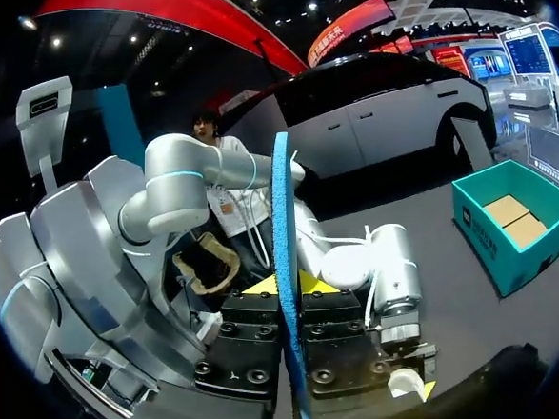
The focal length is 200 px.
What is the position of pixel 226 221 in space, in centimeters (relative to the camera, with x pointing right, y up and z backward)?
(-40.9, -9.2, -151.4)

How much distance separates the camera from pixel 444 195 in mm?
630

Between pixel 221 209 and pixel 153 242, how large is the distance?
38.99 inches

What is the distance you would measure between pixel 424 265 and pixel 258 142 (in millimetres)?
2584

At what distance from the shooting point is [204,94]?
174.19 inches

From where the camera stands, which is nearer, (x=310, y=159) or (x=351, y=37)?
(x=310, y=159)

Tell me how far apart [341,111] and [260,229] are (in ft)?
5.60

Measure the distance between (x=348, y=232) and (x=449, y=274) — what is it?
0.47 m

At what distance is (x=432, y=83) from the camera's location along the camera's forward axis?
154.5 cm

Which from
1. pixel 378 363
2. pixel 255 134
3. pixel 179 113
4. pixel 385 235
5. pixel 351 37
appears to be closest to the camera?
pixel 378 363

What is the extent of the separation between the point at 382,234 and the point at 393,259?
0.07m

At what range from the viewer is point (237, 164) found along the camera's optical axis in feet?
1.50

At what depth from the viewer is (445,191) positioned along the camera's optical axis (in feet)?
2.12

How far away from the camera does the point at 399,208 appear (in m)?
0.74

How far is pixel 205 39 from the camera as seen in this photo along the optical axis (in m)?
3.49

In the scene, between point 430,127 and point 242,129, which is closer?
point 430,127

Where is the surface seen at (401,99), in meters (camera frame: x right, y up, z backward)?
(1.434, 1.297, -1.816)

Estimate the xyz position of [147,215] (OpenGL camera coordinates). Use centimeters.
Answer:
(-26.6, -1.5, -34.3)

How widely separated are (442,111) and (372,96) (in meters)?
0.95

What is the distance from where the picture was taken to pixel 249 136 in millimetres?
2694

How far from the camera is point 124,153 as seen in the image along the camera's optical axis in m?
1.80

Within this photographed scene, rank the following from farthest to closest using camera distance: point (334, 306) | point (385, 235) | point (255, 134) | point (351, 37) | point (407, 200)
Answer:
point (351, 37)
point (255, 134)
point (407, 200)
point (385, 235)
point (334, 306)

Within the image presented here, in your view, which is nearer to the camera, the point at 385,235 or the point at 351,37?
the point at 385,235
